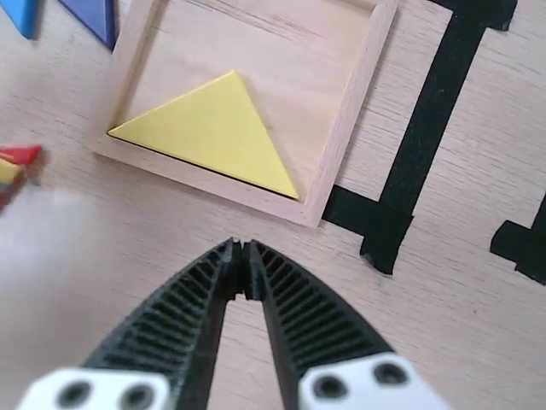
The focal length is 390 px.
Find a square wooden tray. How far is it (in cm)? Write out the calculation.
Pixel: (345, 136)
Edges: (121, 32), (358, 116)
Size in pixels = √((358 - 121)² + (116 - 32)²) = 251 px
Real size ≈ 12.1 cm
Distance from the camera = focal length × real size / size in pixels = 390 × 12.1 / 251 = 18.8 cm
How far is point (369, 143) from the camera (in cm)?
19.7
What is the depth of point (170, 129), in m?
0.185
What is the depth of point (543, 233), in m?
0.200
